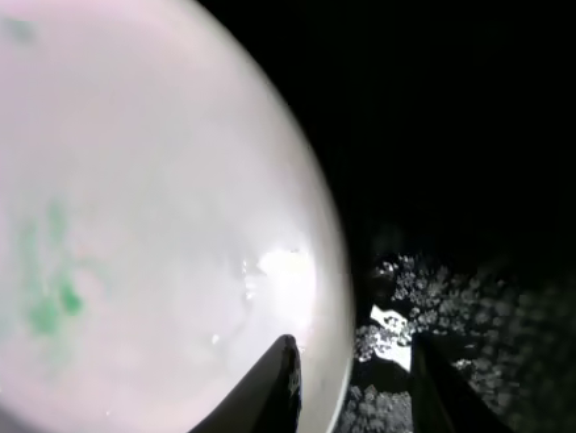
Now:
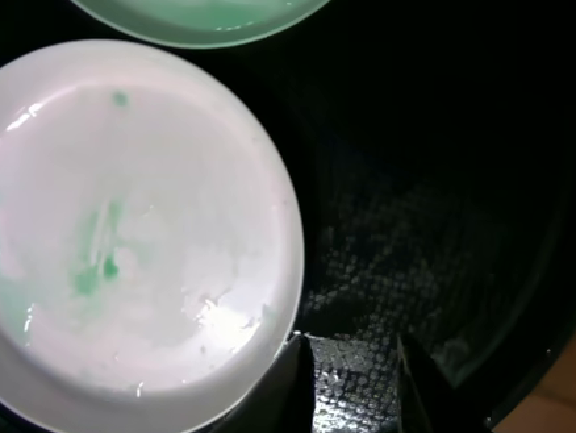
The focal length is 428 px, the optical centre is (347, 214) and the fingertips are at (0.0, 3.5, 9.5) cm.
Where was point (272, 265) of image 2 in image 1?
[302, 291]
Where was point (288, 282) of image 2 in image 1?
[329, 314]
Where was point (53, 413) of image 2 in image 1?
out of view
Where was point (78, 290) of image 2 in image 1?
[37, 327]
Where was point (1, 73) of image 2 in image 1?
out of view
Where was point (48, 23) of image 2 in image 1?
out of view
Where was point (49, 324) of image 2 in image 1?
[15, 371]
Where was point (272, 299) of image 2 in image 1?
[308, 339]
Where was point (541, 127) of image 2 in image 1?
out of view
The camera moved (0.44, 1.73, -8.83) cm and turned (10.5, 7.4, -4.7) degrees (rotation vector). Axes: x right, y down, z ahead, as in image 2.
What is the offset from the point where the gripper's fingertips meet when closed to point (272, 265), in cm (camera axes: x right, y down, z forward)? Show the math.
In image 1: (302, 291)
Lens distortion: small
Corrected for the turn = (302, 291) rotated by (-10.5, -7.4, 4.7) degrees = (231, 372)
Disparity in y = 372 - 265 = 107 px
Pixels from centre = 372 - 214 = 158 px
Depth = (focal length * move down - pixels from centre * move ahead) / disparity = (428 * 1.73 - 158 * (-8.83)) / 107 = (740.44 - (-1395.14)) / 107 = 2135.58 / 107 = 20.0 cm
Right of the camera = (x - centre x) * depth / focal length = (272 - 347) * 20.0 / 428 = -3.5 cm
Down from the camera = (y - centre y) * depth / focal length = (265 - 214) * 20.0 / 428 = 2.4 cm
Offset = (right, down, depth) - fingertips = (-3.5, 2.4, 20.0) - (0.0, 3.5, 9.5) = (-3.5, -1.1, 10.5) cm
Is that point where the fingertips would close? no
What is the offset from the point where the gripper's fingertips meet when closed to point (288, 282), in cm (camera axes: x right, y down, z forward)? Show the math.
In image 1: (329, 314)
Lens distortion: small
Corrected for the turn = (329, 314) rotated by (-10.5, -7.4, 4.7) degrees = (258, 399)
Disparity in y = 399 - 282 = 117 px
Pixels from centre = 399 - 214 = 185 px
Depth = (focal length * move down - pixels from centre * move ahead) / disparity = (428 * 1.73 - 185 * (-8.83)) / 117 = (740.44 - (-1633.55)) / 117 = 2373.99 / 117 = 20.3 cm
Right of the camera = (x - centre x) * depth / focal length = (288 - 347) * 20.3 / 428 = -2.8 cm
Down from the camera = (y - centre y) * depth / focal length = (282 - 214) * 20.3 / 428 = 3.2 cm
Offset = (right, down, depth) - fingertips = (-2.8, 3.2, 20.3) - (0.0, 3.5, 9.5) = (-2.8, -0.3, 10.8) cm
Is that point where the fingertips would close? no
